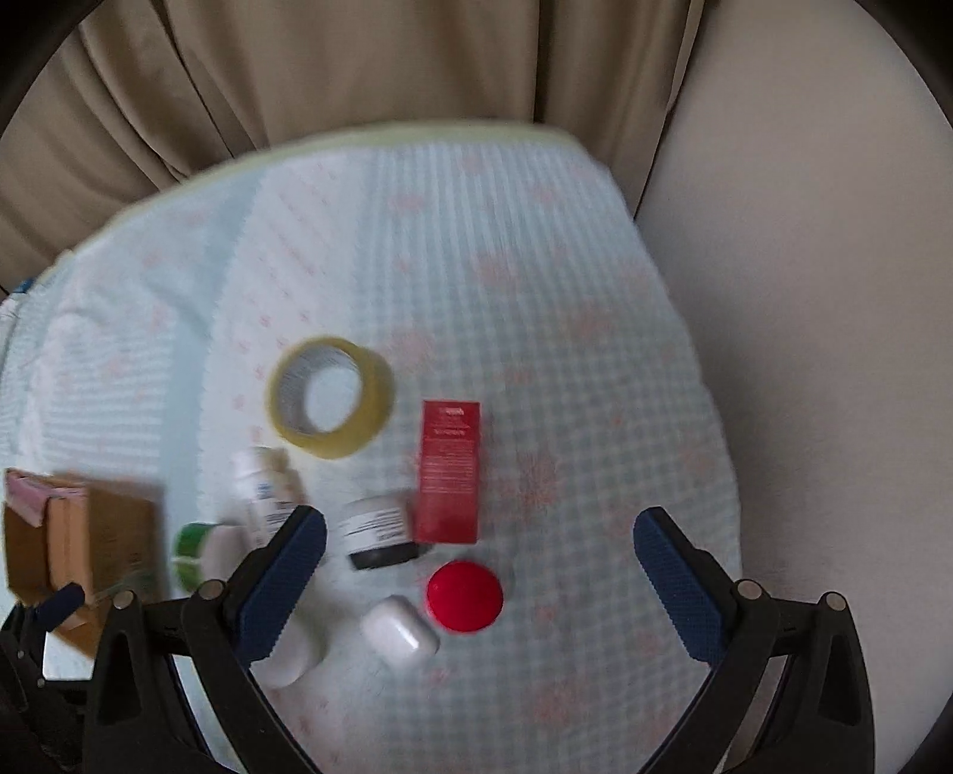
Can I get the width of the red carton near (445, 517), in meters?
That'd be about 0.04 m.

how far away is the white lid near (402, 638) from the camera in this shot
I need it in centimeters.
22 cm, roughly.

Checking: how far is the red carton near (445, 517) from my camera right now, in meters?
The camera is 0.23 m from the red carton near (445, 517).

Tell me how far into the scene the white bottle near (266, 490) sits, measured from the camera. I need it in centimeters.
23 cm from the camera.

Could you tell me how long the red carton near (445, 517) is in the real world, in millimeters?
About 97 mm, I think.

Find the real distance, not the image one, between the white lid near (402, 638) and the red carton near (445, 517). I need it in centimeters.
Roughly 10 cm in a straight line.

